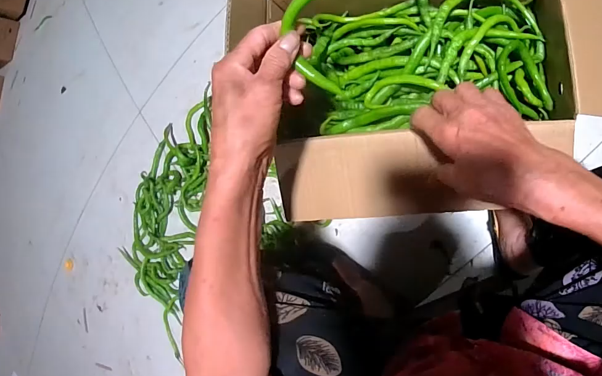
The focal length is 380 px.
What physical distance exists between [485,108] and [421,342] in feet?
0.97

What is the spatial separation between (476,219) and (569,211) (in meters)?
0.47

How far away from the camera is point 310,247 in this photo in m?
0.74

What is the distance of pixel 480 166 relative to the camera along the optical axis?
0.874 feet

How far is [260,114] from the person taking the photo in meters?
0.28

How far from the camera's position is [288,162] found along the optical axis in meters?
0.44

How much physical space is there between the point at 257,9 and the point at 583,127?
65.0 cm

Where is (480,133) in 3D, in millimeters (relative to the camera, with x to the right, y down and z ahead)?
(134, -44, 263)

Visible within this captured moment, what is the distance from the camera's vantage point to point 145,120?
0.93 metres

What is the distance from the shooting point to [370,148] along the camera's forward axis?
405mm

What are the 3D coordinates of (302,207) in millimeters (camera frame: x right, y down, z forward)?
(2, 23, 456)

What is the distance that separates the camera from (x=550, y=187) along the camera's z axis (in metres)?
0.23

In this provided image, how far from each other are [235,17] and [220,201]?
23.3cm

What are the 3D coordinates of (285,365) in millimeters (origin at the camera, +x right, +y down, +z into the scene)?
(-24, 187, 376)

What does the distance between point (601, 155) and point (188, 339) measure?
0.75 metres

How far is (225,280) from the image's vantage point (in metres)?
0.30

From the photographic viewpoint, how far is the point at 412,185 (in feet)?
1.32
